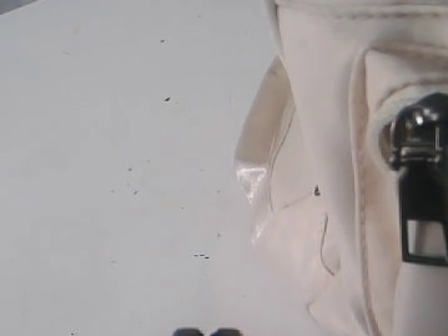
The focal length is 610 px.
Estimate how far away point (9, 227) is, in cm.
35.1
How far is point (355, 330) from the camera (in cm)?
16.8
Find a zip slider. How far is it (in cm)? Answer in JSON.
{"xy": [439, 119], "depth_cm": 9.9}
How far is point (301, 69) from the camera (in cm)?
13.3
